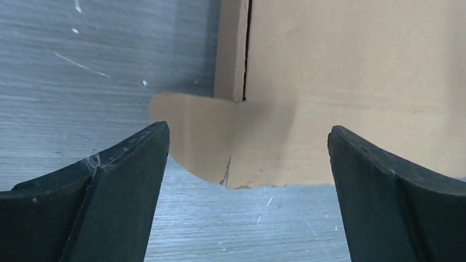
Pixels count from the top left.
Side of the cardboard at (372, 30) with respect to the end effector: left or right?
Right.
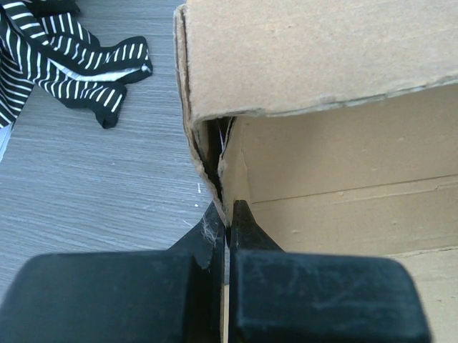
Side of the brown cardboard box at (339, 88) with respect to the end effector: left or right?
Right.
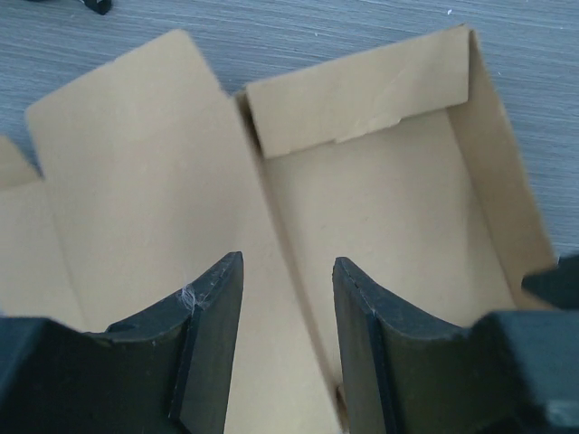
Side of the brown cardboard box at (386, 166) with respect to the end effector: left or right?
Right.
